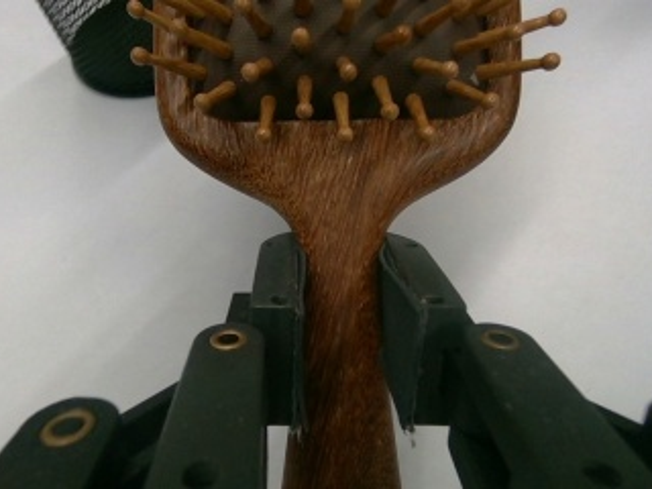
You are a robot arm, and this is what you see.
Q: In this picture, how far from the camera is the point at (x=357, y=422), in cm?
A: 8.0 centimeters
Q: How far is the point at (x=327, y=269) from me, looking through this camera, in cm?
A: 8.6 centimeters
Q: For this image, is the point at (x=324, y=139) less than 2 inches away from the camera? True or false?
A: False
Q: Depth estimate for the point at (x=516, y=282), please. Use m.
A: 0.154 meters
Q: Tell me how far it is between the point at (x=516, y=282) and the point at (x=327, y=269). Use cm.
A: 9.3 centimeters
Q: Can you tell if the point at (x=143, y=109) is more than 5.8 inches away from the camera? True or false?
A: True
